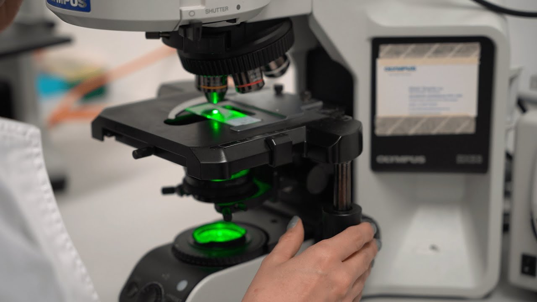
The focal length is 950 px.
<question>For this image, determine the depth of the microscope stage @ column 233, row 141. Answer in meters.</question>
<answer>0.680 meters.</answer>
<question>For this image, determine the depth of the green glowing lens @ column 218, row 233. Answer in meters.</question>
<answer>0.792 meters.</answer>
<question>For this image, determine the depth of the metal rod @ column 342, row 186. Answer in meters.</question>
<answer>0.728 meters.</answer>
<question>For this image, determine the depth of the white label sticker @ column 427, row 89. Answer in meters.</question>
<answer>0.778 meters.</answer>
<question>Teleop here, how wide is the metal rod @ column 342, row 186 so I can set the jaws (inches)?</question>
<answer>0.5 inches.</answer>
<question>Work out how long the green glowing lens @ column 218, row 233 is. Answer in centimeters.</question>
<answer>4.5 centimeters.</answer>
